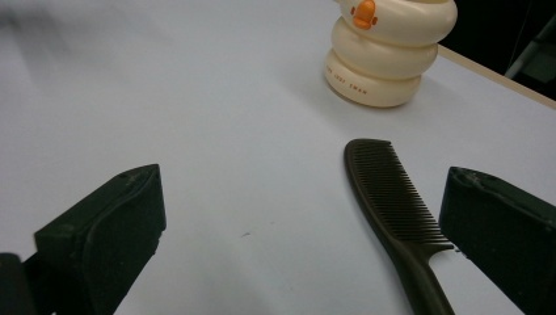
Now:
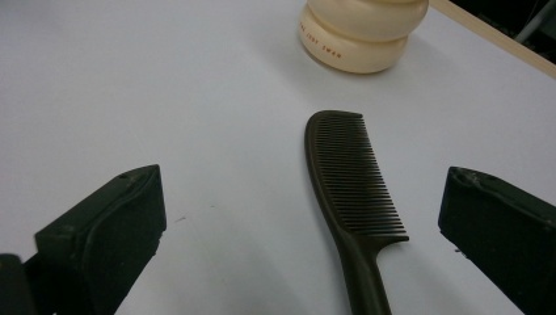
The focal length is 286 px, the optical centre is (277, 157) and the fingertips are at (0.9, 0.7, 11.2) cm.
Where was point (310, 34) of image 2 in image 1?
[337, 75]
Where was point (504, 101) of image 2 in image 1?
[513, 129]
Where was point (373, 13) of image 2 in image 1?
[391, 56]
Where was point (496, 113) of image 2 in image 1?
[508, 139]
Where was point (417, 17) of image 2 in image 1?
[429, 60]
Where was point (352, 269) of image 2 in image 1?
[409, 274]
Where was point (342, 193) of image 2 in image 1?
[387, 208]
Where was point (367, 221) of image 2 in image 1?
[414, 231]
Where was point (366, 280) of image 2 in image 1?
[424, 282]
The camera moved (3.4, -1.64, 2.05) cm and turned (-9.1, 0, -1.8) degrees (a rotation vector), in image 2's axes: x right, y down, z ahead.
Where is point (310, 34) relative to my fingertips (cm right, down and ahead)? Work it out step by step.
Match in image 1: (337, 75)
Lens distortion: small
With the camera's turn undone = (337, 75) rotated by (9.1, 0, 1.8) degrees = (344, 25)
Disparity in x = 344 - 310 = 34 px
Pixels from centre = 344 - 277 = 67 px
Depth = (focal length * move right - pixels from centre * move ahead) / disparity = (286 * 3.4 - 67 * 2.05) / 34 = (972.4 - 137.35) / 34 = 835.05 / 34 = 24.6 cm
Right of the camera = (x - centre x) * depth / focal length = (310 - 277) * 24.6 / 286 = 2.8 cm
Down from the camera = (y - centre y) * depth / focal length = (34 - 157) * 24.6 / 286 = -10.6 cm
From the fingertips = (right, down, depth) - fingertips = (2.8, -10.6, 24.6) - (0.9, 0.7, 11.2) = (1.9, -11.3, 13.4) cm
Between the fingers? no
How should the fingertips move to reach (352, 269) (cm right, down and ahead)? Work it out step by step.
Match in image 1: (409, 274)
Lens distortion: small
With the camera's turn undone = (409, 274) rotated by (9.1, 0, 1.8) degrees = (399, 228)
Disparity in x = 399 - 352 = 47 px
Pixels from centre = 399 - 277 = 122 px
Depth = (focal length * move right - pixels from centre * move ahead) / disparity = (286 * 3.4 - 122 * 2.05) / 47 = (972.4 - 250.1) / 47 = 722.3 / 47 = 15.4 cm
Right of the camera = (x - centre x) * depth / focal length = (352 - 277) * 15.4 / 286 = 4.0 cm
Down from the camera = (y - centre y) * depth / focal length = (269 - 157) * 15.4 / 286 = 6.0 cm
From the fingertips = (right, down, depth) - fingertips = (4.0, 6.0, 15.4) - (0.9, 0.7, 11.2) = (3.1, 5.3, 4.2) cm
Between the fingers? no
